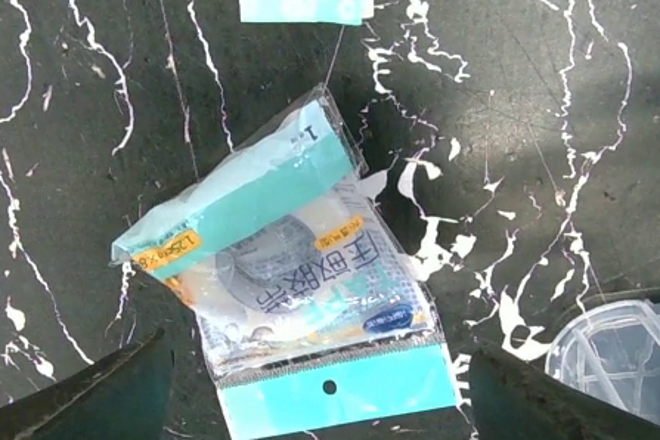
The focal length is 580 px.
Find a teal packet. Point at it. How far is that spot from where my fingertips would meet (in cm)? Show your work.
Where the fingertips would meet: at (317, 348), depth ≈ 14.9 cm
Teal packet: at (324, 335), depth ≈ 17.2 cm
Forward = object depth - fingertip depth = 17.2 - 14.9 = 2.3 cm
Right of the fingertips ≈ 0.2 cm
Down from the fingertips ≈ -0.1 cm
Total distance = √(forward² + right² + down²) = √(2.3² + 0.2² + (-0.1)²) = 2.3 cm
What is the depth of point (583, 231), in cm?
17.1
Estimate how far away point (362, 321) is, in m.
0.169
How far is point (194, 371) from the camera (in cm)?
20.2
